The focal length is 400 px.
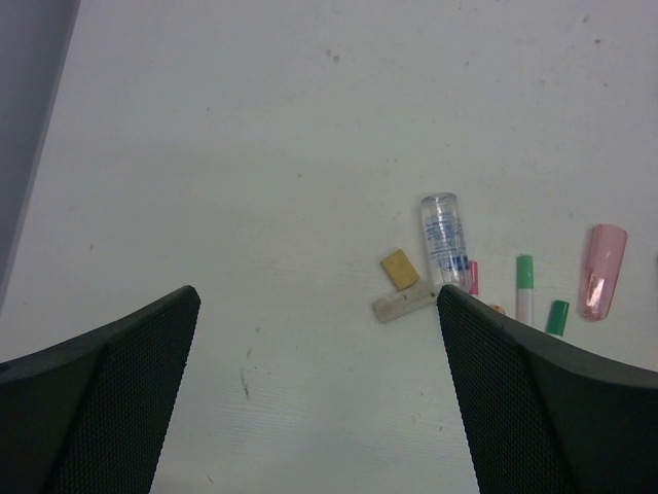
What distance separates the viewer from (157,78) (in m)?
0.431

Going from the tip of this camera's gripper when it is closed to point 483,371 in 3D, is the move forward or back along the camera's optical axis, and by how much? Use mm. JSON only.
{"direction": "back", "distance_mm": 39}

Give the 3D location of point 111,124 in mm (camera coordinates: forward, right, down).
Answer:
(426, -240, -135)

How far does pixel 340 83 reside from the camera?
1.347 feet

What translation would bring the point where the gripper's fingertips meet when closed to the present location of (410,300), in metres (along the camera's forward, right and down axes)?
(0.205, 0.074, 0.019)

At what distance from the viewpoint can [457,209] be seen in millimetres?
354

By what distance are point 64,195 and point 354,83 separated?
32.3 cm

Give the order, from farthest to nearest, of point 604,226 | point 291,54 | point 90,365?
point 291,54, point 604,226, point 90,365

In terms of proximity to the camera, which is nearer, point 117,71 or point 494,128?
point 494,128

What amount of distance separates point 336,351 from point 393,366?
0.170 ft

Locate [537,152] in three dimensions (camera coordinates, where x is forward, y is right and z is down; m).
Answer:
(0.379, 0.192, -0.093)

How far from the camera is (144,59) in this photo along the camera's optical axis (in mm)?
438

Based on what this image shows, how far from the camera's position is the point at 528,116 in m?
0.386

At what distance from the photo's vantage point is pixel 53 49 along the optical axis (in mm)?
460

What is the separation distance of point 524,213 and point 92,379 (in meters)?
0.370

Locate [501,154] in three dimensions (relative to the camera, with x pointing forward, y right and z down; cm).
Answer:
(38.2, 15.9, -9.1)

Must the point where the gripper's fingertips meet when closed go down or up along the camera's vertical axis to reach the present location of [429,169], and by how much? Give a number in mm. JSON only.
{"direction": "up", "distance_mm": 102}

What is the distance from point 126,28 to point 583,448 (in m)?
0.549

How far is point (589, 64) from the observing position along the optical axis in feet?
1.282

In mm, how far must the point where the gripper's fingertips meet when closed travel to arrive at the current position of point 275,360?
234

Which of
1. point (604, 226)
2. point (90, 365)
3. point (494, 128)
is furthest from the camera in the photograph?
point (494, 128)

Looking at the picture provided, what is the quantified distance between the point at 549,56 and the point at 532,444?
0.427 meters

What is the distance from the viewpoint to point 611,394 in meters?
0.060

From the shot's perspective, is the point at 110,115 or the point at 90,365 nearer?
the point at 90,365

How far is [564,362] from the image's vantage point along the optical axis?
0.081 meters

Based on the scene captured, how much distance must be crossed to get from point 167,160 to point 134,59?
130 millimetres
